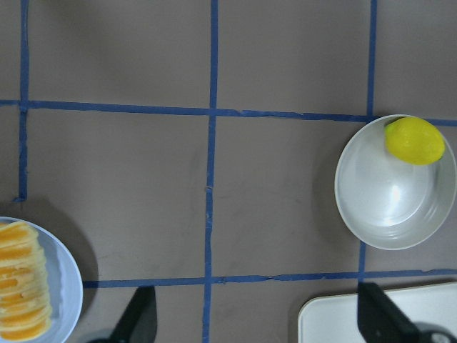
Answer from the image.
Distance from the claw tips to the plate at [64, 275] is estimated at 37cm.
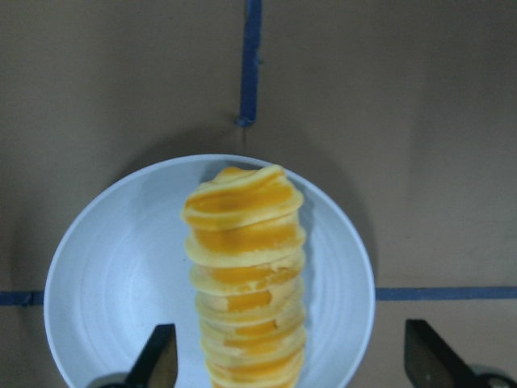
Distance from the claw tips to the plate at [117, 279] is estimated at 13cm.
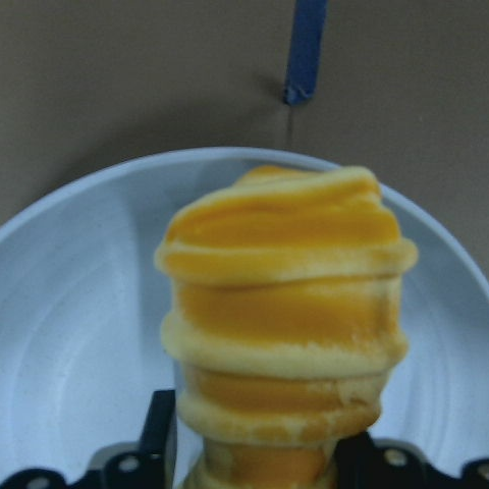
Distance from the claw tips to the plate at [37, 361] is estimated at 7cm.
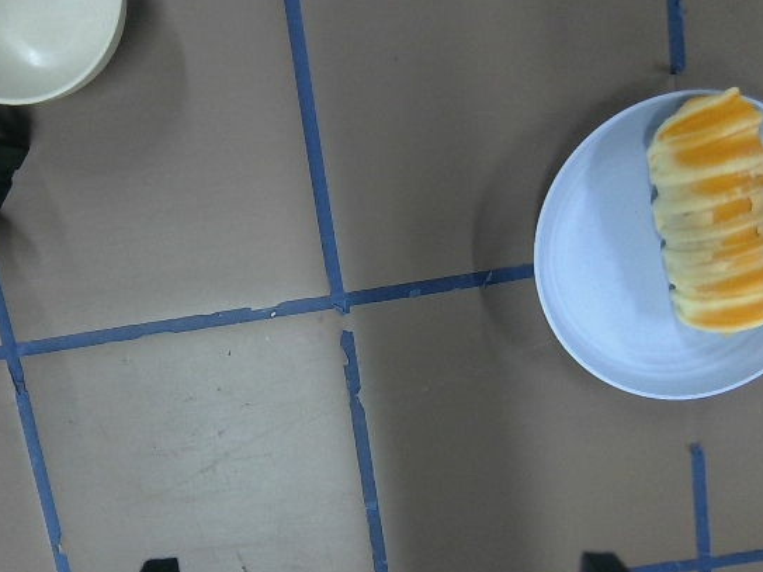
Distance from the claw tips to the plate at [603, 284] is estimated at 35cm.
